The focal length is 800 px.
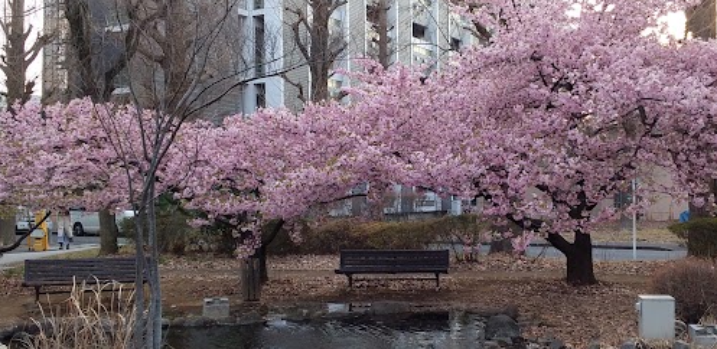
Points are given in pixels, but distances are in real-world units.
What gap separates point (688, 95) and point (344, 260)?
7.01 meters

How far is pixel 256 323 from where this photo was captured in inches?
466

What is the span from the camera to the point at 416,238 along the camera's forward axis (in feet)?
64.5

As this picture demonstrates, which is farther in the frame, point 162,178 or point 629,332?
point 162,178

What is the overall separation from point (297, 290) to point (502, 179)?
5034mm

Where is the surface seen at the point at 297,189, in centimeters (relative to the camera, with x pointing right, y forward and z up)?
(-85, 1160, -22)

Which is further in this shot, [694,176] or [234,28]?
[234,28]

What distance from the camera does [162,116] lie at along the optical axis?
7.53m

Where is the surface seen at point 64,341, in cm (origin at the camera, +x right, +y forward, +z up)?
(-254, 728, -145)

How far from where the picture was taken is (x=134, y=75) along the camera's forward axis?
87.7 ft

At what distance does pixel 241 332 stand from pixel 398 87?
13.4 feet

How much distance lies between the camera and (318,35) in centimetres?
2118

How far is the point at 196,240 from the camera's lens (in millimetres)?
22271

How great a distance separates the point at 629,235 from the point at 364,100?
2044cm

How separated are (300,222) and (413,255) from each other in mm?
6375

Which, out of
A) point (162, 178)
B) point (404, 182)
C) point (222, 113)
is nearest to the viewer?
point (404, 182)

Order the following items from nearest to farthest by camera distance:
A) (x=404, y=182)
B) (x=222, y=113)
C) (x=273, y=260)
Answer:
(x=404, y=182)
(x=273, y=260)
(x=222, y=113)

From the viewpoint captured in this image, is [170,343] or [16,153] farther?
[16,153]

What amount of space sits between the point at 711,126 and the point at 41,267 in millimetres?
10705

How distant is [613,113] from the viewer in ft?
33.6

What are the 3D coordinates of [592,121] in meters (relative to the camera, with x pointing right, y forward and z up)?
(3.37, 11.36, 0.76)

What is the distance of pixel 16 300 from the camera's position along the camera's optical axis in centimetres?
1429

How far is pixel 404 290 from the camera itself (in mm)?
14373
